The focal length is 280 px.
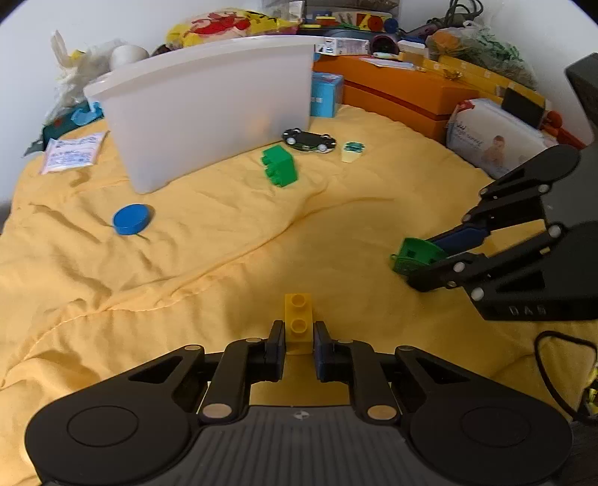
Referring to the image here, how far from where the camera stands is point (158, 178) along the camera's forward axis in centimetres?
26.1

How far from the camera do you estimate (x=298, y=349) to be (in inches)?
5.42

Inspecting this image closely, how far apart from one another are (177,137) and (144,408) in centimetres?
26.6

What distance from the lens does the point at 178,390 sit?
2.66 inches

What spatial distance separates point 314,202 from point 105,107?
21.9cm

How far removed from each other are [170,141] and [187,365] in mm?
246

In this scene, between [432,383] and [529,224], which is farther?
[529,224]

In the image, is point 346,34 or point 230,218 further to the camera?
point 346,34

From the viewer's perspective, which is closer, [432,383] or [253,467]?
[253,467]

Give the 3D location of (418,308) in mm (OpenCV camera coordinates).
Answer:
(79, 28, 171)

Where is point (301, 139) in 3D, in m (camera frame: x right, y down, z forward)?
(0.003, -0.150, 0.306)

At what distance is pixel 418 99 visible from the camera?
326mm

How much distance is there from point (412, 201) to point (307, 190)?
3.94 inches

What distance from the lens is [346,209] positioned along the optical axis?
0.236 metres

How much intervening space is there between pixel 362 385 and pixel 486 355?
0.127 m

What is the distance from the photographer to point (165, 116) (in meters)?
0.220

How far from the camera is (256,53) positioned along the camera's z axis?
22.0 cm

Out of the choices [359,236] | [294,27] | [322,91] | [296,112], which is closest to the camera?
[359,236]

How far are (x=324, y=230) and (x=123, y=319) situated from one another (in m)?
0.165

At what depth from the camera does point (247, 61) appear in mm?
223

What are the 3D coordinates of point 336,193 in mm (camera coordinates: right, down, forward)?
(34, -67, 251)

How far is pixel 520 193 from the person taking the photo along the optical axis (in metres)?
0.129

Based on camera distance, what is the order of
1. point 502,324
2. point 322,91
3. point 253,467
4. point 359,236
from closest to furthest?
point 253,467 → point 502,324 → point 359,236 → point 322,91
